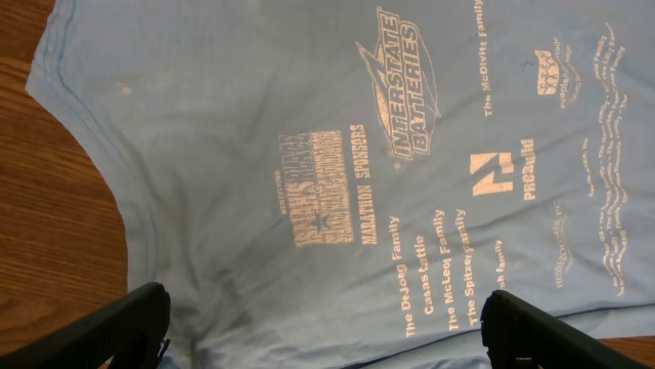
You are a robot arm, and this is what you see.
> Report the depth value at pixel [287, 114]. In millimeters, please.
Pixel [287, 114] sits about 254 millimeters away.
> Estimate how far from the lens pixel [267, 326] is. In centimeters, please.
Its depth is about 25.9 centimeters.
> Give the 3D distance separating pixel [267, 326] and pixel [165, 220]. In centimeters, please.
That's roughly 11.2 centimeters.
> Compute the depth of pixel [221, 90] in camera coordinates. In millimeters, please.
243 millimeters or so.
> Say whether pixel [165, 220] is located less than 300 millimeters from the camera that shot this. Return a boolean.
true
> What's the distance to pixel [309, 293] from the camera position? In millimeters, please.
Pixel [309, 293] sits about 264 millimeters away.
